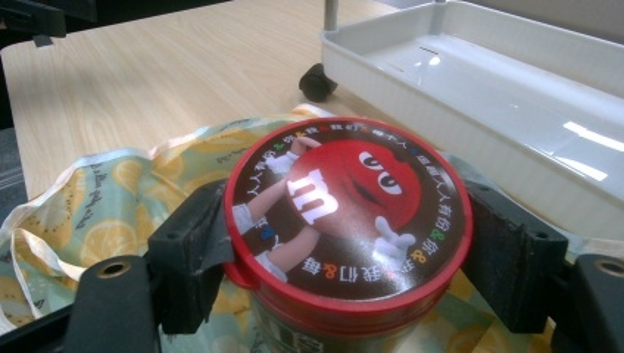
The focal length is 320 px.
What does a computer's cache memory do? It keeps frequently used data close to the processor so it can be accessed faster.
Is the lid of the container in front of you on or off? The lid is on, so the container looks shut.
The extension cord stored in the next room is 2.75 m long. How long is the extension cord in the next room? The extension cord is 2.75 m long.
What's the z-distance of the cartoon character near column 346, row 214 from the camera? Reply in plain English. The cartoon character near column 346, row 214 sits about 7.6 centimeters away.
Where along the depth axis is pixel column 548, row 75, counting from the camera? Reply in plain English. It's 32.5 centimeters away.
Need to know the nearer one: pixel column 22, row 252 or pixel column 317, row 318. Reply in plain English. Should be pixel column 317, row 318.
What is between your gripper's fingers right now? A round candy container with a red-rimmed lid is between my gripper's fingers.
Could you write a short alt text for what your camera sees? A round M&M's container with a red-rimmed lid sits between black gripper fingers, above a lemon-patterned plastic bag on a wooden table.
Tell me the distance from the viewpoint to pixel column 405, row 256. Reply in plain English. It's roughly 7.0 centimeters from the lens.
